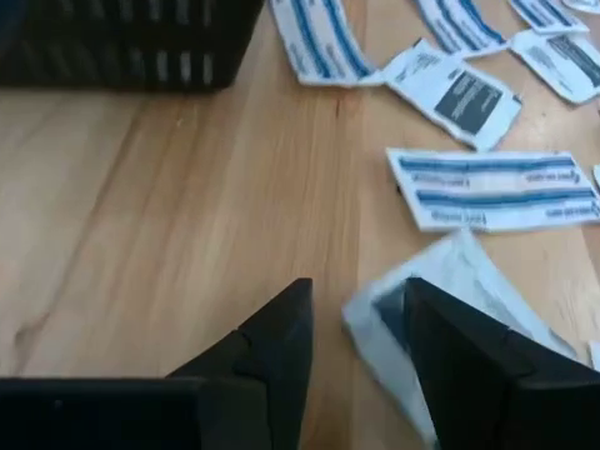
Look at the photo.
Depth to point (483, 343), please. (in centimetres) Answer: Around 6.7 centimetres.
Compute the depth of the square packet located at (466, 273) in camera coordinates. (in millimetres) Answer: Around 124 millimetres.
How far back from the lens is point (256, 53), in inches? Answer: Around 6.4 inches.
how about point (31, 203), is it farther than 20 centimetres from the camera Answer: No.
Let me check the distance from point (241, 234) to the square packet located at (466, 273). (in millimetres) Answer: Around 71 millimetres.
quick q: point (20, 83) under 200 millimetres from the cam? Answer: Yes.
